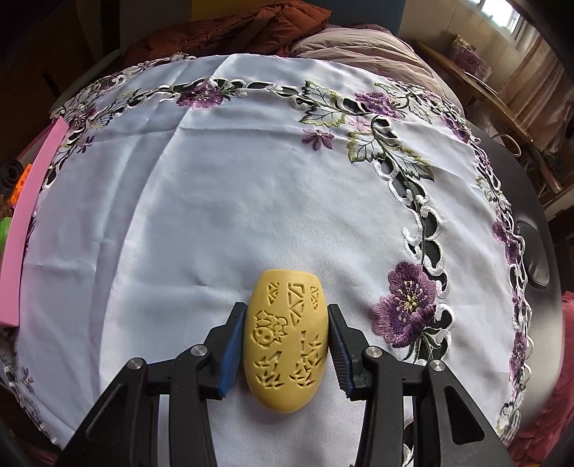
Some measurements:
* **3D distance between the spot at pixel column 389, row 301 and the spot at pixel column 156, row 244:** 16 cm
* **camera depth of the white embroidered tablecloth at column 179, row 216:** 14 cm
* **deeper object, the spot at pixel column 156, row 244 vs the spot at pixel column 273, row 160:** the spot at pixel column 273, row 160
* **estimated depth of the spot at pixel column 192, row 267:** 13 cm
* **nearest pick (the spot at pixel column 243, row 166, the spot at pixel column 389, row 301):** the spot at pixel column 389, row 301
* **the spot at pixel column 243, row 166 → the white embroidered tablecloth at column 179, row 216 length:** 6 cm
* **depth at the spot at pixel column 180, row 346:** 11 cm
